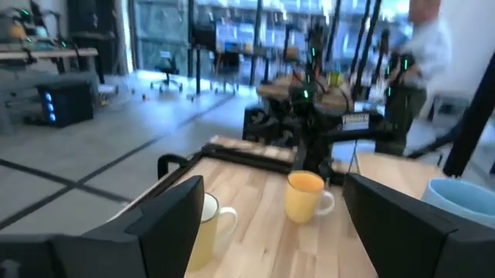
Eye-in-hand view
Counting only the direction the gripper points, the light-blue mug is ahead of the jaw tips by 7.5 inches.
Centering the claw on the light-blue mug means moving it 11.3 inches right and 5.1 inches down.
